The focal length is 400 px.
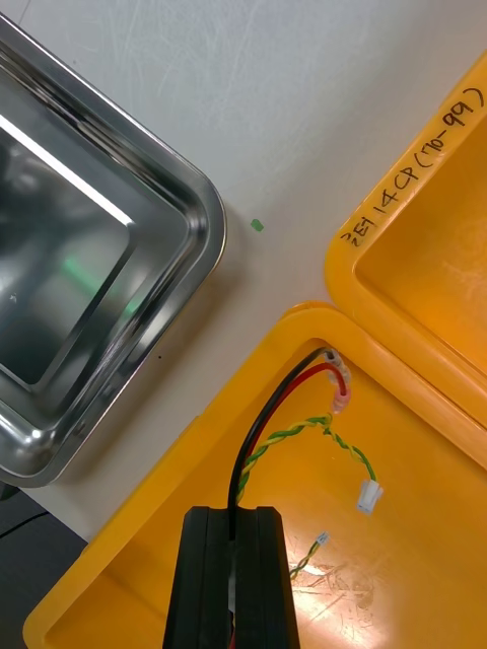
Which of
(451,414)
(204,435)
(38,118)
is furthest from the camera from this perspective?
(38,118)

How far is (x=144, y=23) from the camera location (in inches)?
9.27

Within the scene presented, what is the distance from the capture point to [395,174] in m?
0.17

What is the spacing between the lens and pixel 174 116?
0.24 metres

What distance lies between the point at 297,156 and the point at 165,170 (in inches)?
3.14

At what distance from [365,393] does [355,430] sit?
0.087 ft

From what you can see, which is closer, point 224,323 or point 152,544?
point 224,323

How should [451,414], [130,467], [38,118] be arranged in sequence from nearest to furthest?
[451,414] < [38,118] < [130,467]

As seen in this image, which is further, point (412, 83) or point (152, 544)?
point (152, 544)

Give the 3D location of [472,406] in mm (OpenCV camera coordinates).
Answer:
(112, 39, 188)

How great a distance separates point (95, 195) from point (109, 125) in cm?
5.2

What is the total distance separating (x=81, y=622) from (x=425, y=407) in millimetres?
287

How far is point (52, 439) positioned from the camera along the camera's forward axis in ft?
0.98

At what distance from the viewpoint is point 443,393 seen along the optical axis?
0.19 m

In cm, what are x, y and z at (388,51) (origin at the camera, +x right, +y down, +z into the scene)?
(8.5, -15.2, 22.1)

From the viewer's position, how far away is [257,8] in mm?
225

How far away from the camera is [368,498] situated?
271 millimetres

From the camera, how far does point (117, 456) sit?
12.06 inches

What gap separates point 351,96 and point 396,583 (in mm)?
329

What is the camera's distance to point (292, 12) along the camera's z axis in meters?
0.22

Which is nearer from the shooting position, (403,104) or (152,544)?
(403,104)

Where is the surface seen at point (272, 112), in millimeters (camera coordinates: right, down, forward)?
(22, -126, 237)

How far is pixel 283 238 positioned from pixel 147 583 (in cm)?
29.3
